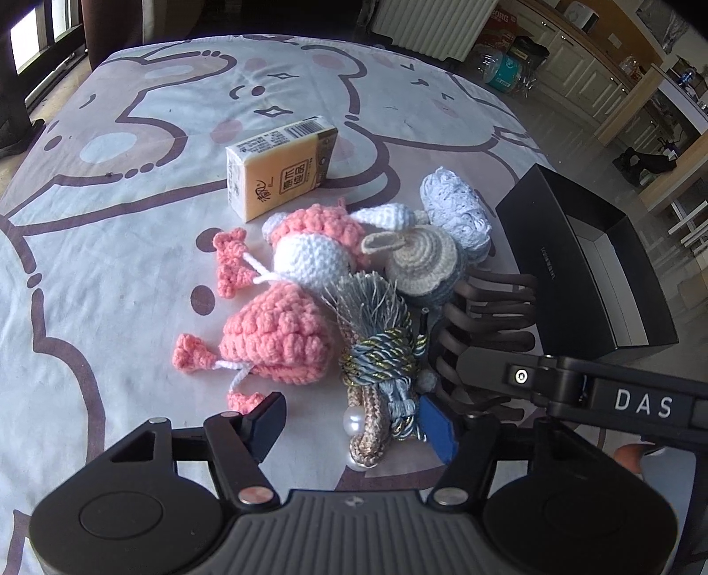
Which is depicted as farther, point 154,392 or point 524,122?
point 524,122

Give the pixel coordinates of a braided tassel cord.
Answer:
(381, 363)

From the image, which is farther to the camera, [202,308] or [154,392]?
[202,308]

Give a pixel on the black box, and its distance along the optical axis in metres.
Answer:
(584, 266), 0.195 metres

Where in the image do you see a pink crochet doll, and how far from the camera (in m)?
(283,336), 0.134 m

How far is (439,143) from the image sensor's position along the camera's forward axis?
318mm

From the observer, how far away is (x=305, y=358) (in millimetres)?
137

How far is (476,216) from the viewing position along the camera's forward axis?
0.221 meters

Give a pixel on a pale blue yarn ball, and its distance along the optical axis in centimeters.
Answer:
[456, 212], 22.1 centimeters

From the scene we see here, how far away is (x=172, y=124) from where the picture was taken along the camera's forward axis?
0.231 meters

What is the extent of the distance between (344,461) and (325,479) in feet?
0.049

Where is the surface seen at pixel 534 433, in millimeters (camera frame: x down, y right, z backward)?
(32, 54, -83)

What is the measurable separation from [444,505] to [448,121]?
16.99 inches

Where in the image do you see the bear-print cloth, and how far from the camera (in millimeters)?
(111, 266), 170 millimeters

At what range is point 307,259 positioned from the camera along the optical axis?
0.158 metres

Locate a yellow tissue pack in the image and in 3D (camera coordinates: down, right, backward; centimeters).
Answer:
(283, 168), at (-9.7, -4.3, -18.9)

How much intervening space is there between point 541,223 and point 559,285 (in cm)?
5.6

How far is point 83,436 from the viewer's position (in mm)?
129

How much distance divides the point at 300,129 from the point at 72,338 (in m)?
0.195

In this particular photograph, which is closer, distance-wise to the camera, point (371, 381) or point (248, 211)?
point (371, 381)

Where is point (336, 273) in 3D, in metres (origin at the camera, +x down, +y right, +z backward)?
(-0.024, -0.008, -0.159)

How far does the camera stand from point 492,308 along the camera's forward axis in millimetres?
162

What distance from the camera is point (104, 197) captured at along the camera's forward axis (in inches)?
7.33
